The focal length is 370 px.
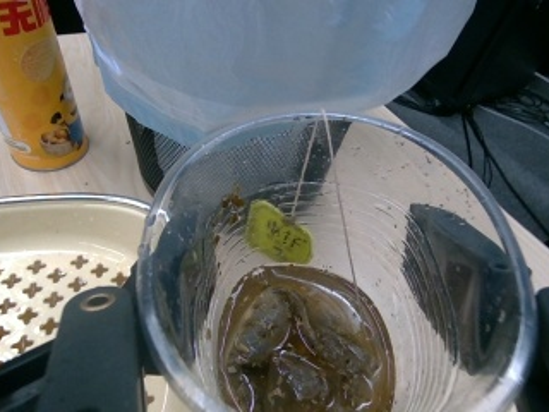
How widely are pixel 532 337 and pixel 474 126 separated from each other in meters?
1.905

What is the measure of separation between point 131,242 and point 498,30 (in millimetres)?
1655

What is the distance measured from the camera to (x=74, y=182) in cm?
34.3

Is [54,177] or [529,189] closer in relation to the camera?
[54,177]

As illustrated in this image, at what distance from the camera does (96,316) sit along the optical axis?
0.211ft

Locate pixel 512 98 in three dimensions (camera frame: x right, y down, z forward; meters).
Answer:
(1.251, -0.565, 1.942)

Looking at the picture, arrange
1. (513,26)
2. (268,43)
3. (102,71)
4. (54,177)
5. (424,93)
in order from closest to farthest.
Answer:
1. (268,43)
2. (102,71)
3. (54,177)
4. (513,26)
5. (424,93)

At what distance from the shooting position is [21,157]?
33.6 centimetres

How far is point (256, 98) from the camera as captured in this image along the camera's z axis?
0.181 m

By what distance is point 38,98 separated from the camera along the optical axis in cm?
30.2

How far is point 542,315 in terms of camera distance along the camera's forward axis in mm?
66

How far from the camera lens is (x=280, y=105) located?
186 mm

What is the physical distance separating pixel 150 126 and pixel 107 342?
0.199 meters

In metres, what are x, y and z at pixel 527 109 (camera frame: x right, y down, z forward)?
(1.303, -0.499, 1.897)

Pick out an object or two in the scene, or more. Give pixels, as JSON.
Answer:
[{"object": "green tag", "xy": [280, 232]}, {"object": "cup", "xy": [429, 172]}]

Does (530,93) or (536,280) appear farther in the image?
(530,93)

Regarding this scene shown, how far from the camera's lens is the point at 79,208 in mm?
175

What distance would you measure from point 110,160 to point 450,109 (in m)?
1.698
